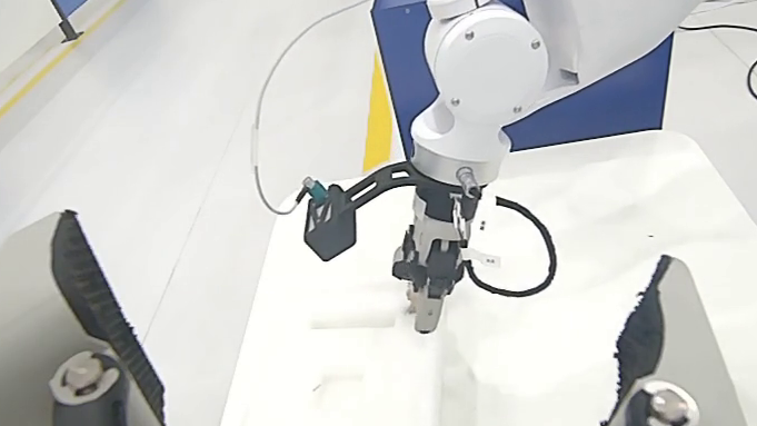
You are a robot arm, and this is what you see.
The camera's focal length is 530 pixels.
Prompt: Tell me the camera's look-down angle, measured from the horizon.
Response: 38°.

